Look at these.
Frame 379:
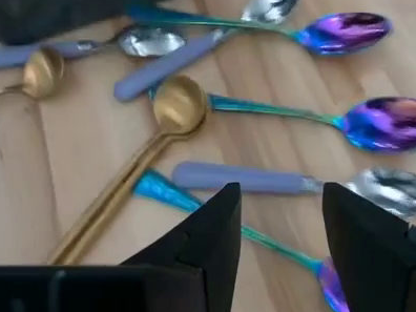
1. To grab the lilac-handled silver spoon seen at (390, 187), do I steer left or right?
right
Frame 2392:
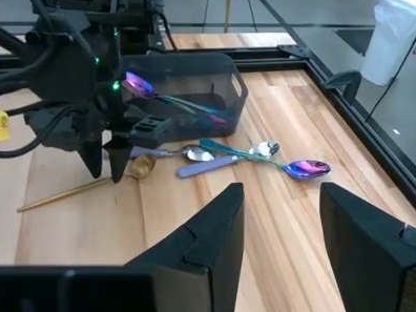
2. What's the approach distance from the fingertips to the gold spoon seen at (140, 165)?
34.3 centimeters
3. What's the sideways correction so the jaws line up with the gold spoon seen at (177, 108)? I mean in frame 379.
6.9 centimeters to the left
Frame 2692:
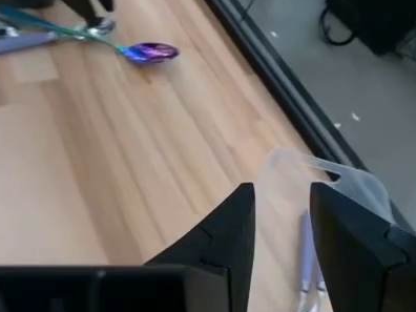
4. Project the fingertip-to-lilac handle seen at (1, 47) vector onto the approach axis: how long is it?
28.2 centimeters
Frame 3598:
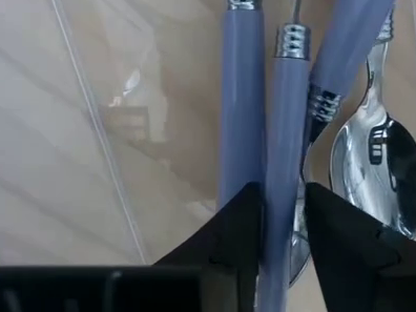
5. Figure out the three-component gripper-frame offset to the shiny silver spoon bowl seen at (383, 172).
3.5 centimeters to the right, 0.0 centimeters up, 1.5 centimeters forward
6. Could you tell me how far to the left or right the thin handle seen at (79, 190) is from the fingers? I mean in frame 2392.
24.5 centimeters to the left
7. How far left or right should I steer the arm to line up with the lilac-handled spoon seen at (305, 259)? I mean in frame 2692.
4.2 centimeters to the right
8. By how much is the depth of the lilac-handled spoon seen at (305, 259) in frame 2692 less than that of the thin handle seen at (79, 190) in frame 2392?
8.1 centimeters
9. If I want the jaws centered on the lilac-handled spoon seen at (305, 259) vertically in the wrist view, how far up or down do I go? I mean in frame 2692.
19.9 centimeters down
